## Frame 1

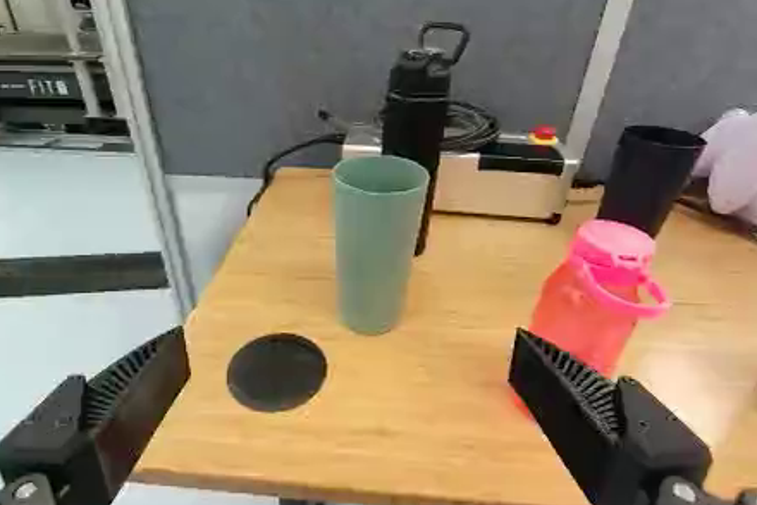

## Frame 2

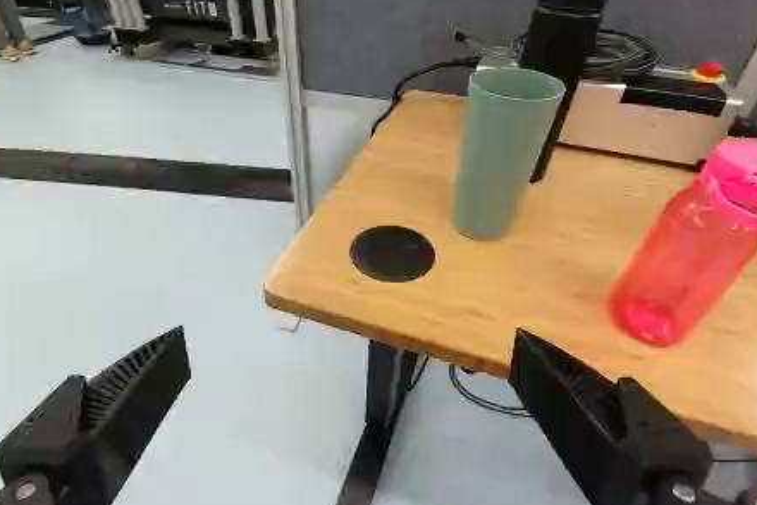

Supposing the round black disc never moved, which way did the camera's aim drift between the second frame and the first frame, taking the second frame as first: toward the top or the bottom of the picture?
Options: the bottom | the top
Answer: the top
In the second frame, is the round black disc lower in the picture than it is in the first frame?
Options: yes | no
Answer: no
